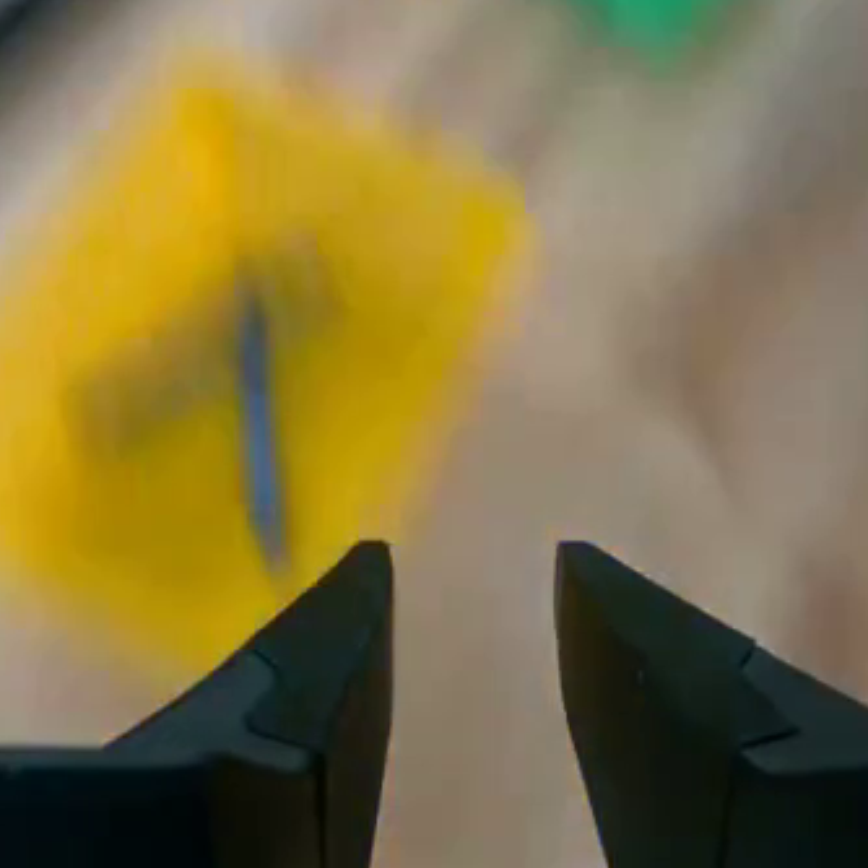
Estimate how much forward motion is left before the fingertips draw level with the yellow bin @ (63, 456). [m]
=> 0.131 m
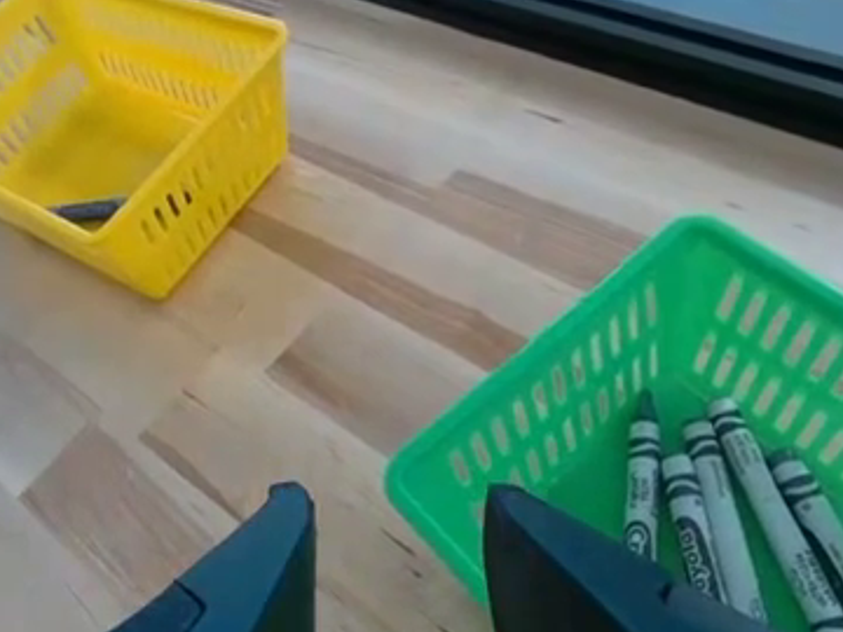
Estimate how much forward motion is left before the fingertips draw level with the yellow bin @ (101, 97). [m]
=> 0.305 m
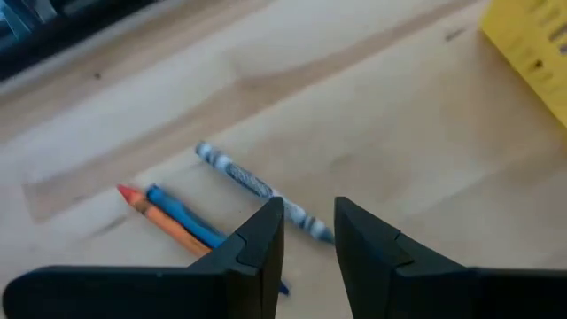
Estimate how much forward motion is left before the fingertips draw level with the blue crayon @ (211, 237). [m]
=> 0.029 m
